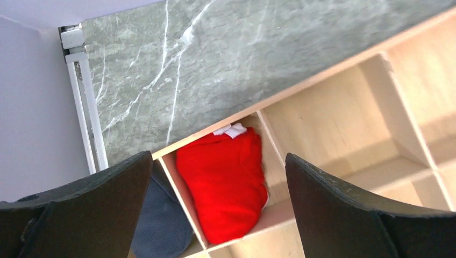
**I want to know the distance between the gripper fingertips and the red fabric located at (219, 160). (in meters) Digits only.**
0.077

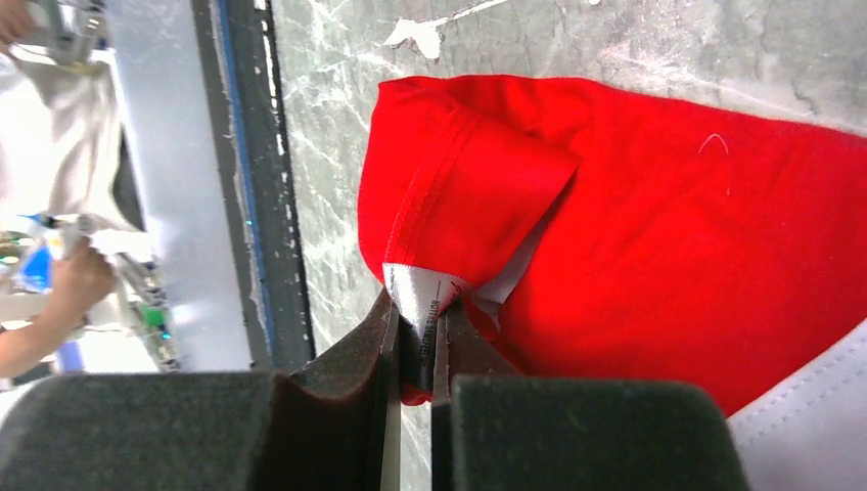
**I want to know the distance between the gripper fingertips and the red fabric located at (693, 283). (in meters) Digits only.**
0.081

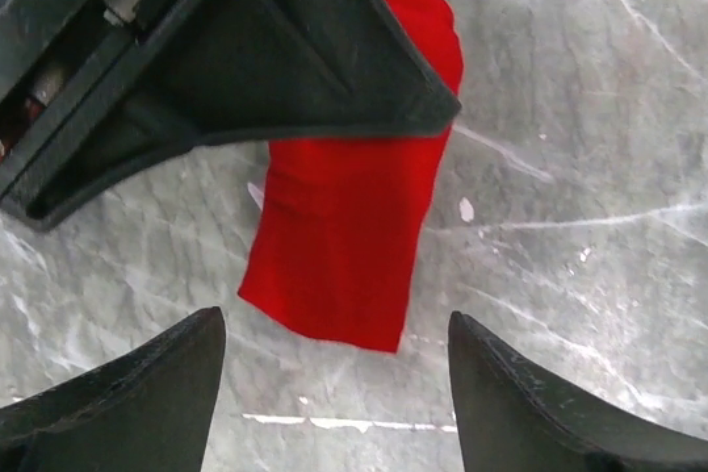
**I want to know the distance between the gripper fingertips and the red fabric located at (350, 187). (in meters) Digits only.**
0.046

